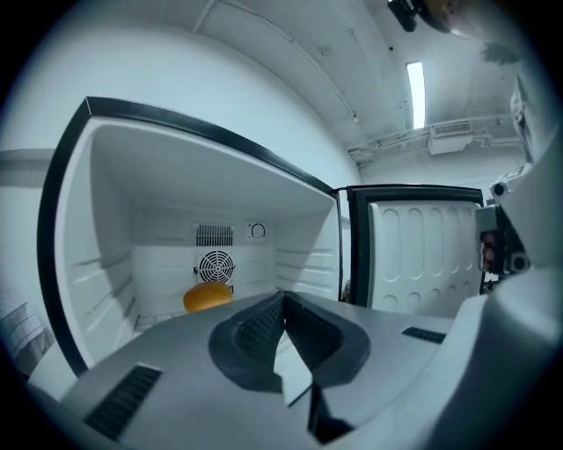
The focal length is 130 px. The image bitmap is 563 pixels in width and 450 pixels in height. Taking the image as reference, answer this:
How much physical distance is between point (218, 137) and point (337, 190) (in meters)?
0.243

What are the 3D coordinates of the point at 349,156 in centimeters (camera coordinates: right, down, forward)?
(146.9, -152.7, 254.7)

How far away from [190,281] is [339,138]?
2923 millimetres

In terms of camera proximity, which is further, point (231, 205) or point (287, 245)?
point (287, 245)

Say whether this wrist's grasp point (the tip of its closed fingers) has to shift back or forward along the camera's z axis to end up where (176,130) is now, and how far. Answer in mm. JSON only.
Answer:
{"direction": "back", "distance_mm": 32}

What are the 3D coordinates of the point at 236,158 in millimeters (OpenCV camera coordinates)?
(-47, -67, 122)

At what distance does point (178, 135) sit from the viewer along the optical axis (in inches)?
3.16

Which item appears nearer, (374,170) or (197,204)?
(197,204)

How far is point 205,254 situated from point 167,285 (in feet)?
0.335

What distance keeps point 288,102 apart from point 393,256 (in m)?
1.812

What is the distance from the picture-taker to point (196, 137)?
9.1 centimetres

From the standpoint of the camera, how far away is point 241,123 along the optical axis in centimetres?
82.1

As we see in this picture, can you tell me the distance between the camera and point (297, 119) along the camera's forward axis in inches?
51.30

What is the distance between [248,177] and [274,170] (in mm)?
34

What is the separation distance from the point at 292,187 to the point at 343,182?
2182 millimetres

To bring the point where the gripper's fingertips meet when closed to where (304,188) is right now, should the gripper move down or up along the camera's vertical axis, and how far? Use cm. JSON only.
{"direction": "up", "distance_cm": 11.2}

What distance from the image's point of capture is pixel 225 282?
0.949 ft

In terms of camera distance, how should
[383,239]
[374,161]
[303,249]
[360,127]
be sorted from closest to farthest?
1. [383,239]
2. [303,249]
3. [360,127]
4. [374,161]

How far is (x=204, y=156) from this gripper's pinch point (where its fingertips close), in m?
0.146

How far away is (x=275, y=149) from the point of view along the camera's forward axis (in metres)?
1.033

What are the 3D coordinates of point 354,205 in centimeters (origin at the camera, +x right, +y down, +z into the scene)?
(14.4, -4.1, 24.8)

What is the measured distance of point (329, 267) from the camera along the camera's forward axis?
0.902 feet

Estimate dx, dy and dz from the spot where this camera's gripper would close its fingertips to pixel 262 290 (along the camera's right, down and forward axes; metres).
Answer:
(-0.066, 0.135, 0.251)

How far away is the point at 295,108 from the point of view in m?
1.302

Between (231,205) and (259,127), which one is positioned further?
(259,127)

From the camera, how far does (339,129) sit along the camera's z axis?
1.970 m

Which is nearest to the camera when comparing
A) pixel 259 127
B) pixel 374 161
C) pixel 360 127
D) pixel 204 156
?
pixel 204 156
